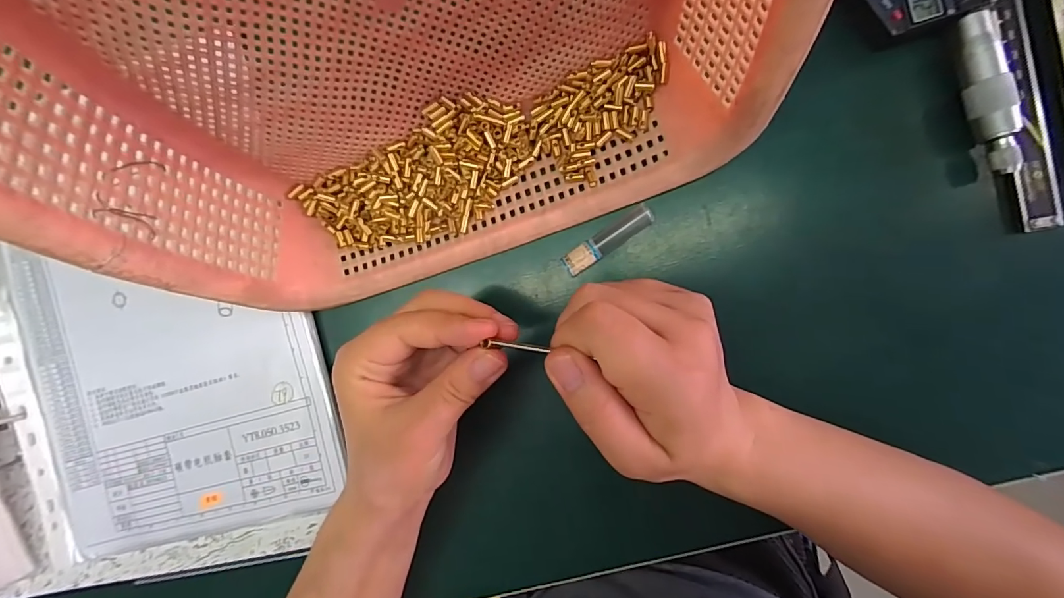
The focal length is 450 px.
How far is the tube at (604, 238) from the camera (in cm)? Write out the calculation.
Edges: (566, 269), (651, 211)
Actual size ≈ 5.8 cm
Size in pixels = √((651 − 566)² + (269 − 211)²) = 103 px
Depth = focal length × actual size / size in pixels = 450 × 5.8 / 103 = 25.3 cm
